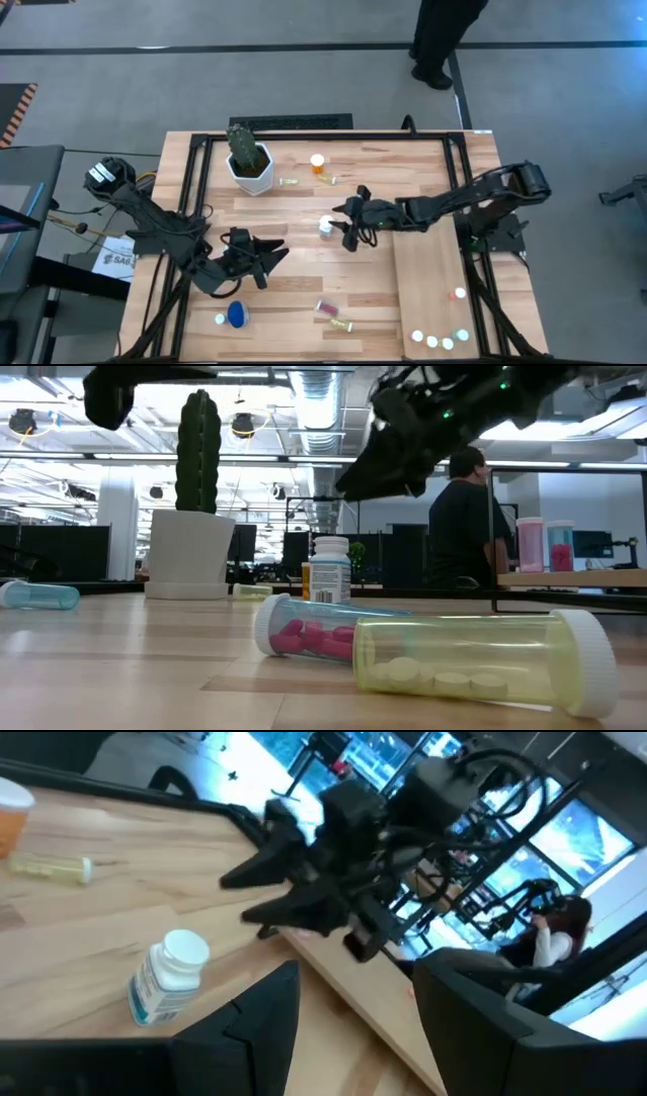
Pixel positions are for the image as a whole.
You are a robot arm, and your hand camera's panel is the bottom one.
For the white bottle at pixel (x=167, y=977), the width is 2.1 inches.
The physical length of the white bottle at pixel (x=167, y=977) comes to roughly 3.7 inches.
